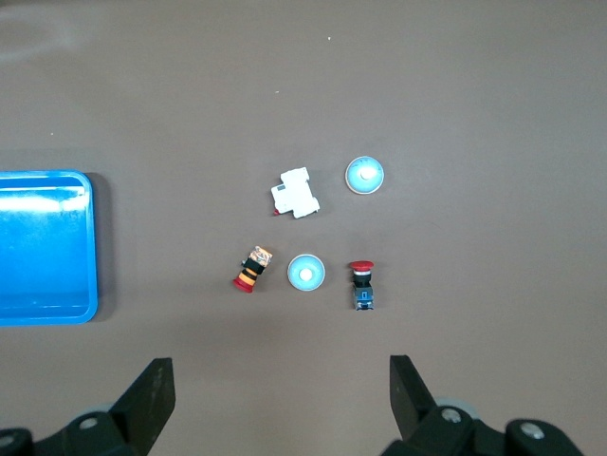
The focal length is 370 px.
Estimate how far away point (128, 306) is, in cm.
65.1
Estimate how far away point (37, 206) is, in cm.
64.4
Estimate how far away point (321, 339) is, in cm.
64.7
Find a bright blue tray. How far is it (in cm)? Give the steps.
Location: (47, 230)
Opposite edges: (48, 171), (48, 324)
Size in pixels = 324 − 171 = 153 px
Actual size ≈ 26.0 cm
Depth = focal length × actual size / size in pixels = 370 × 26.0 / 153 = 62.9 cm
